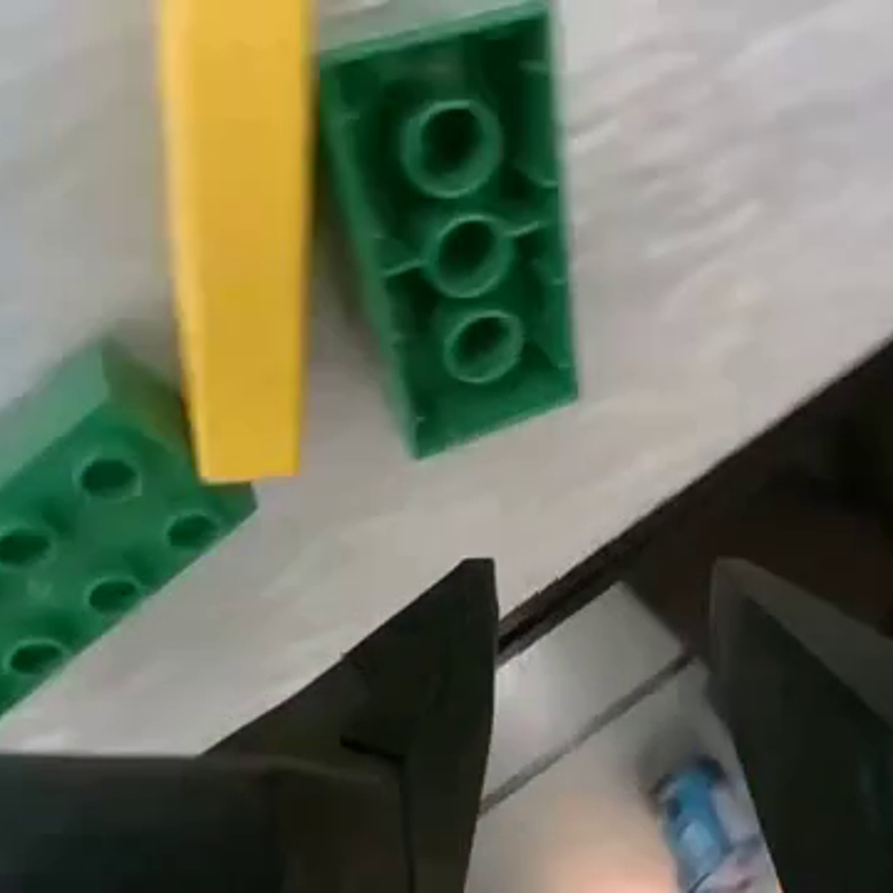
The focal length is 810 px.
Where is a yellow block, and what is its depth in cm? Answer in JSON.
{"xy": [236, 236], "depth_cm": 9.8}
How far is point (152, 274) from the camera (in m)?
0.12
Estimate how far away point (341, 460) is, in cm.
15.8
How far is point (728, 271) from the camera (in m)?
0.18
